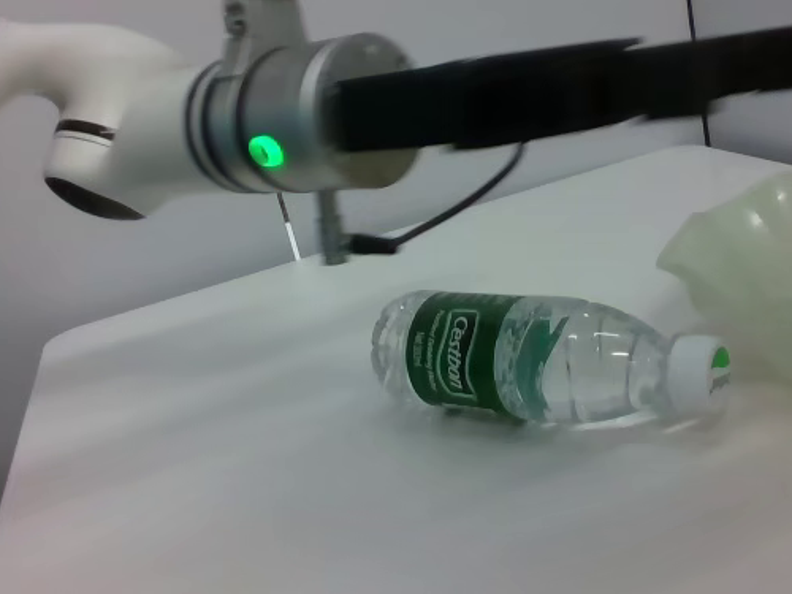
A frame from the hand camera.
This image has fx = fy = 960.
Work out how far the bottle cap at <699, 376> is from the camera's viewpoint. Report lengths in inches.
15.8
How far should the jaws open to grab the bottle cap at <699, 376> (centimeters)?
2.6
